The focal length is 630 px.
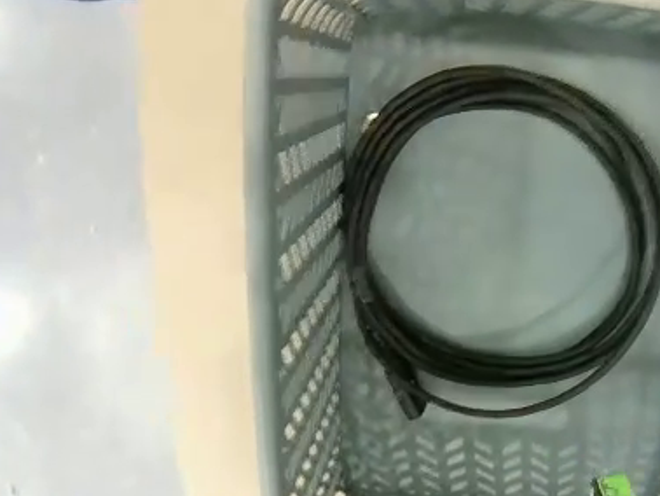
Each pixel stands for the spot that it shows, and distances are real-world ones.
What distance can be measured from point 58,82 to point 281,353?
115.9 cm

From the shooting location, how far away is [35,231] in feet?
4.221

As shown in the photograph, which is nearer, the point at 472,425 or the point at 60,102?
the point at 472,425

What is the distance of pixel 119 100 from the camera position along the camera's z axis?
1181 millimetres

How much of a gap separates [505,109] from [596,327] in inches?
4.99

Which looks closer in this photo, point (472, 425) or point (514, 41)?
point (514, 41)

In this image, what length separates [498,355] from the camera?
0.325 metres

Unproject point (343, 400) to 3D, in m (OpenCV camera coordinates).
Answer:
(0.006, 0.086, 0.349)

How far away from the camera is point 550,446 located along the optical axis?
1.101 ft

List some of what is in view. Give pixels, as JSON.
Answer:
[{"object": "round cable coil", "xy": [503, 243]}]

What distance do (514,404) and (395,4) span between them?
0.219m

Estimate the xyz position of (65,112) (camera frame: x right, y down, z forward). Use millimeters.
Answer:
(-541, -283, 1198)

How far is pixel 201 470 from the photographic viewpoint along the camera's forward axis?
384 mm

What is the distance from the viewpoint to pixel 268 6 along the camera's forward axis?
0.580ft

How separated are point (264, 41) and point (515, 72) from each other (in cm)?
13.8

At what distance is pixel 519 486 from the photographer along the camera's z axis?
34.7cm

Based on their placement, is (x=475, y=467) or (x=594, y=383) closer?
(x=594, y=383)

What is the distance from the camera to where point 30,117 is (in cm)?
120.6
